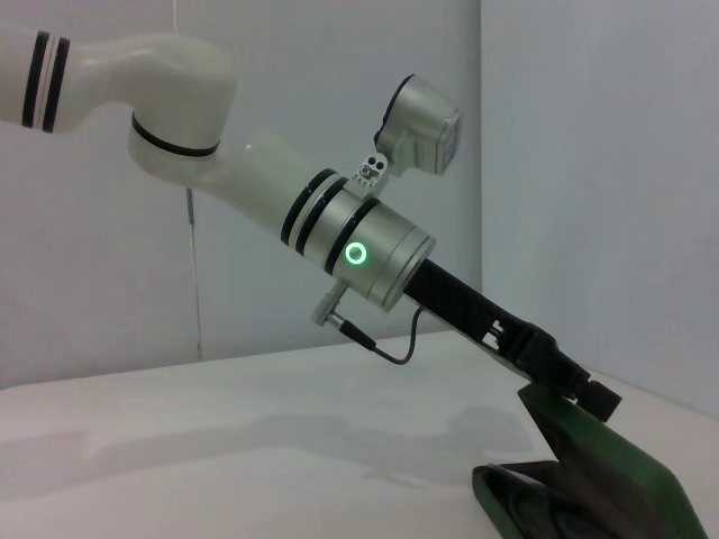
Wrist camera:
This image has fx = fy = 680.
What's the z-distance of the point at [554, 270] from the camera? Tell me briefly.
The point at [554, 270] has a depth from the camera of 782 mm.
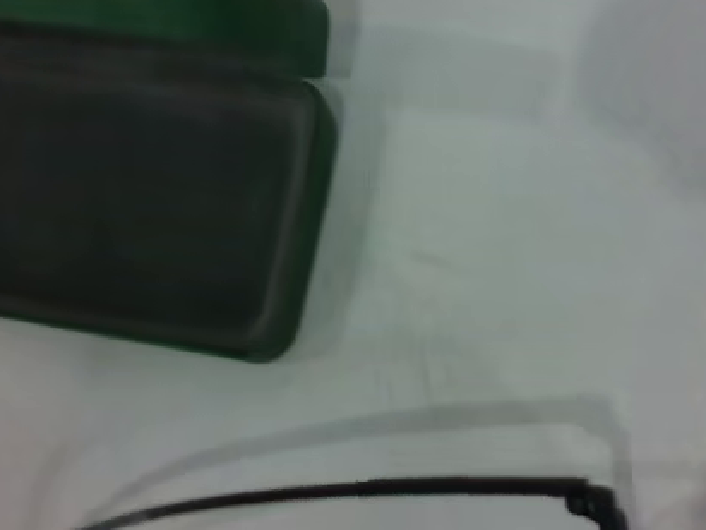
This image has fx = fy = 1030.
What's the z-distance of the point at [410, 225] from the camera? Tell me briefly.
The point at [410, 225] has a depth from the camera of 253 mm.
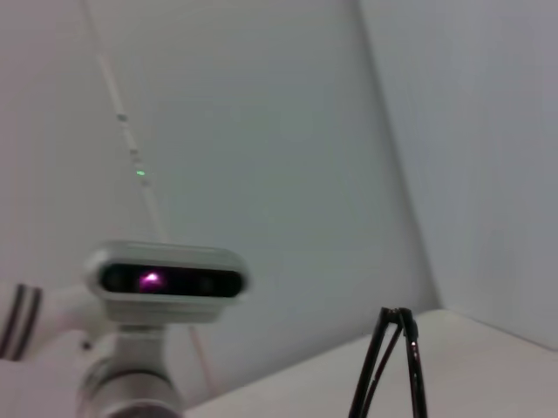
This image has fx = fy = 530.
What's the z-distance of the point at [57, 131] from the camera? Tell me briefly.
The point at [57, 131] has a depth from the camera of 655 mm.
